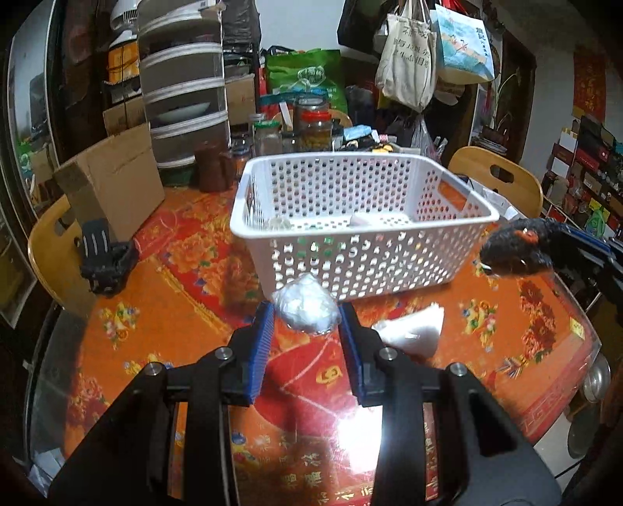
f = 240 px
How far is the surface at column 115, row 281 away from the surface at column 502, row 267?

44.4 centimetres

Tell me the distance from the camera to the surface at column 422, row 153.

83.5 centimetres

What's the camera-distance offset of the surface at column 156, row 254 beyond the surface at column 502, row 267?

23.6 centimetres

How far is the surface at column 115, row 281 from me, looking through this camera?

27.5 centimetres

How much distance separates the camera from the tabletop at column 164, row 311?

27.1 centimetres

I'd like to know the distance between the surface at column 338, row 343 and the tabletop at column 164, row 311.

22.4 centimetres

the depth at the surface at column 368, row 281?

25.2 centimetres

